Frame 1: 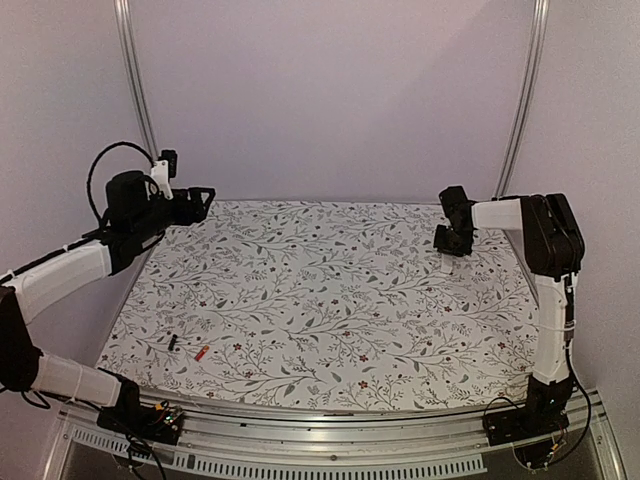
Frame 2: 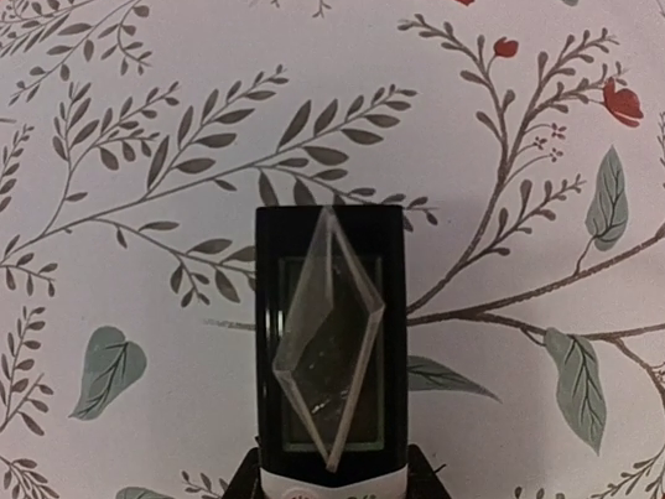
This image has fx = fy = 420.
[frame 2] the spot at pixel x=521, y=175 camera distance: 10.4 cm.
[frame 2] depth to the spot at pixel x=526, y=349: 9.9 cm.
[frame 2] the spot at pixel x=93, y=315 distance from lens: 10.3 cm.
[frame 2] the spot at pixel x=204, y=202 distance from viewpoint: 10.6 cm.
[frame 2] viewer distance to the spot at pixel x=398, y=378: 7.5 cm.
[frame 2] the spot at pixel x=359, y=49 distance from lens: 11.0 cm.
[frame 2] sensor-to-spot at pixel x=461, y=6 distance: 11.2 cm.
